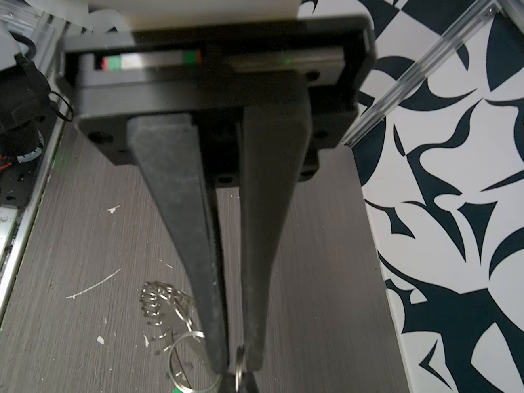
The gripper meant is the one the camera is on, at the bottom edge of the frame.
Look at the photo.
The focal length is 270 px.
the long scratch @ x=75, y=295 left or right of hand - Left.
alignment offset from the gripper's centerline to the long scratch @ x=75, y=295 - 22.5 centimetres to the left; 16.1 centimetres down.
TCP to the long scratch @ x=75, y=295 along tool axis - 24.7 centimetres.
